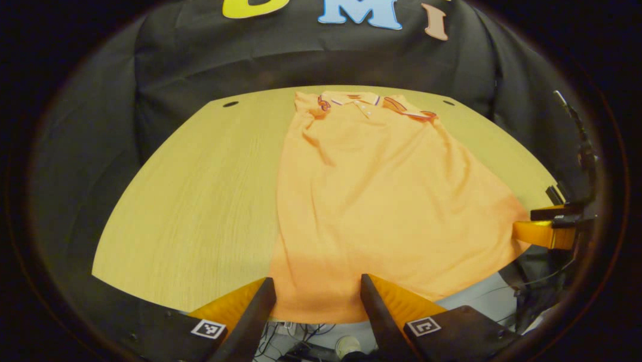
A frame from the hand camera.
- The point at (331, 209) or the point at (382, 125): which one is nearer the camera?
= point at (331, 209)
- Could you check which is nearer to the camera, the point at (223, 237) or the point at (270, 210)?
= point at (223, 237)
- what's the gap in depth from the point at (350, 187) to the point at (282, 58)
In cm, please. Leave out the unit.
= 42.0
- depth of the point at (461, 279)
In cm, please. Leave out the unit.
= 13.5
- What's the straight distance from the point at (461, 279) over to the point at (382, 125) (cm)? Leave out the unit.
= 35.1
